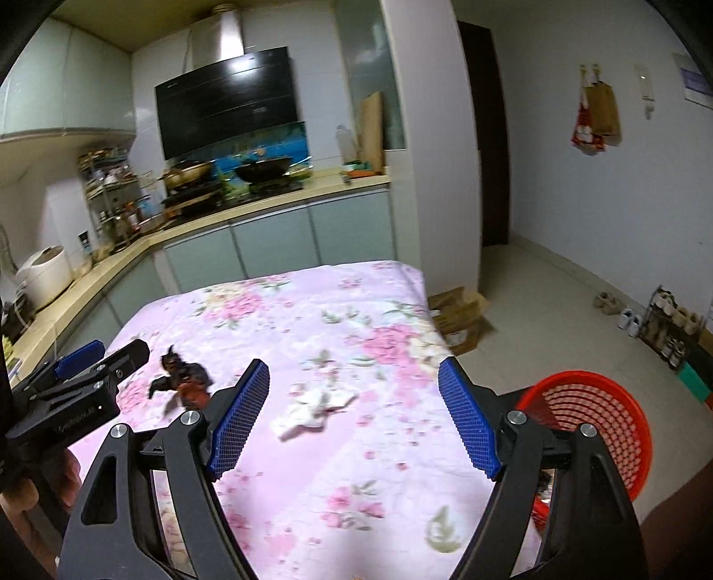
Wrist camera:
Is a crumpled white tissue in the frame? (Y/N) Y
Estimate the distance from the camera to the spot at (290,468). around 21.8 centimetres
